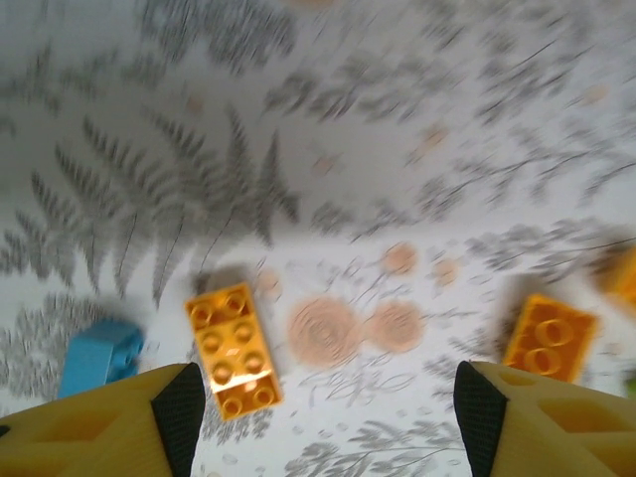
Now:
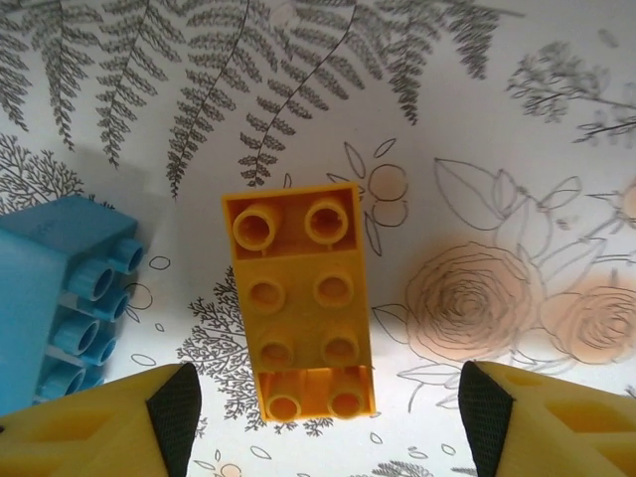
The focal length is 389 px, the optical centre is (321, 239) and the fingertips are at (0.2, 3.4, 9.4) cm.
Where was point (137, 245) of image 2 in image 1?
[140, 340]
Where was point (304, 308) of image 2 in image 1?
[232, 349]
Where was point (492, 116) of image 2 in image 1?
[308, 238]
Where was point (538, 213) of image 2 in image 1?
[344, 279]
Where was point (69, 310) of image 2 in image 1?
[112, 376]
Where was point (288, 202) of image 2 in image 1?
[215, 299]
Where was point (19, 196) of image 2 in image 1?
[70, 326]
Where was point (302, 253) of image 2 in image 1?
[226, 321]
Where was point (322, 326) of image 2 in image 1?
[243, 357]
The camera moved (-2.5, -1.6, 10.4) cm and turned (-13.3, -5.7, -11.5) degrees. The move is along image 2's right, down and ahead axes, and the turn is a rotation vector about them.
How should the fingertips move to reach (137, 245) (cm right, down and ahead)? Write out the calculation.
In image 1: (140, 340)
Lens distortion: small
With the camera's turn undone = (140, 340) rotated by (13.3, 5.7, 11.5) degrees = (182, 214)
Parallax in x = 182 - 137 = 45 px
Pixels from centre = 182 - 321 = -139 px
Depth = (focal length * move right - pixels from centre * move ahead) / parallax = (389 * (-2.5) - (-139) * 10.4) / 45 = (-972.5 - (-1445.6)) / 45 = 473.1 / 45 = 10.5 cm
Right of the camera = (x - centre x) * depth / focal length = (137 - 321) * 10.5 / 389 = -5.0 cm
Down from the camera = (y - centre y) * depth / focal length = (245 - 239) * 10.5 / 389 = 0.2 cm
Offset = (right, down, depth) - fingertips = (-5.0, 0.2, 10.5) - (0.2, 3.4, 9.4) = (-5.2, -3.2, 1.1) cm
Would closing now pinch that exact spot? no
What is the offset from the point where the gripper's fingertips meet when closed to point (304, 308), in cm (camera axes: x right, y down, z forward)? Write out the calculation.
In image 1: (232, 349)
Lens distortion: small
With the camera's turn undone = (232, 349) rotated by (13.3, 5.7, 11.5) degrees = (264, 240)
Parallax in y = 240 - 308 = -68 px
Pixels from centre = 240 - 239 = 1 px
Depth = (focal length * move down - pixels from centre * move ahead) / parallax = (389 * (-1.6) - 1 * 10.4) / (-68) = (-622.4 - 10.4) / (-68) = -632.8 / (-68) = 9.3 cm
Right of the camera = (x - centre x) * depth / focal length = (304 - 321) * 9.3 / 389 = -0.4 cm
Down from the camera = (y - centre y) * depth / focal length = (308 - 239) * 9.3 / 389 = 1.6 cm
Offset = (right, down, depth) - fingertips = (-0.4, 1.6, 9.3) - (0.2, 3.4, 9.4) = (-0.6, -1.8, -0.1) cm
Would closing now pinch that exact spot? maybe
